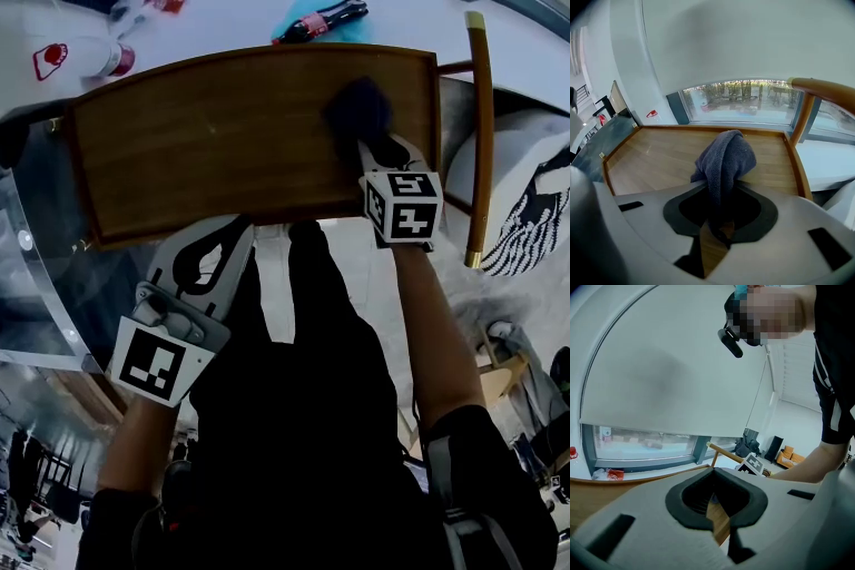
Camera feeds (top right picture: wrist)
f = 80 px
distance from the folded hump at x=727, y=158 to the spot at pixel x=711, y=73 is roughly 39cm
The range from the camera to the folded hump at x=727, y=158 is 10cm.
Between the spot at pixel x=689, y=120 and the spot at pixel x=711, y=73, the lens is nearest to the spot at pixel x=711, y=73.
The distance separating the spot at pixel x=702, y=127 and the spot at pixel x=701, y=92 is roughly 54cm.
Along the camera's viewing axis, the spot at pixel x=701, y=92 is 63cm out.
